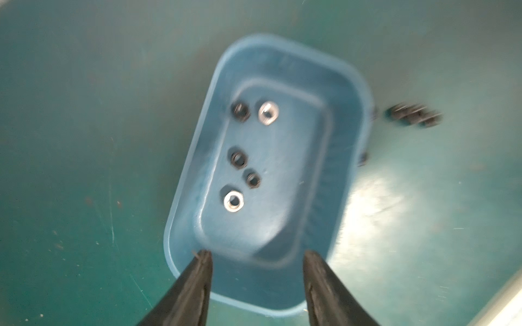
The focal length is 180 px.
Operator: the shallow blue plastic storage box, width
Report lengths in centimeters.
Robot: 16.3 cm
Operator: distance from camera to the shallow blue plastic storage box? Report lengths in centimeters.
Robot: 20.8 cm
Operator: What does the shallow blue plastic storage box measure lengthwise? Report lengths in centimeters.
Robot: 25.0 cm
